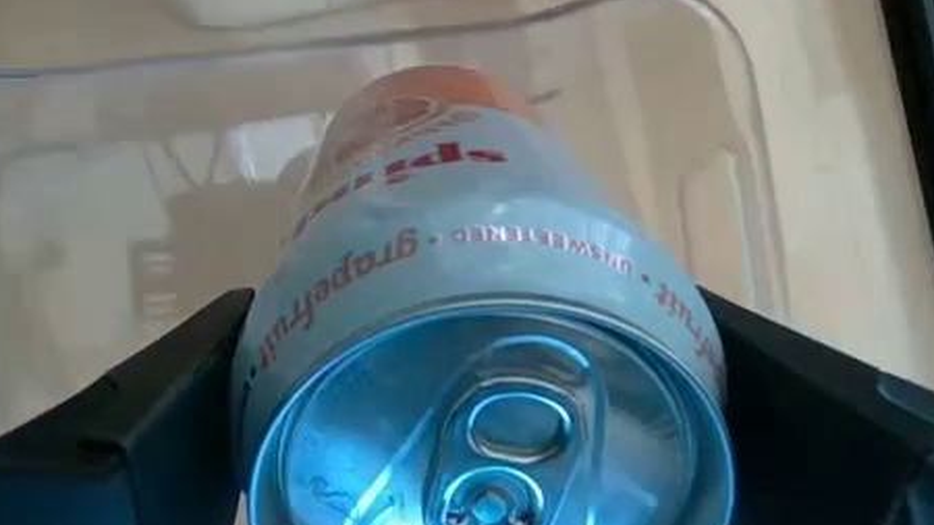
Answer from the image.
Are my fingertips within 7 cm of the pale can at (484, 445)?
yes
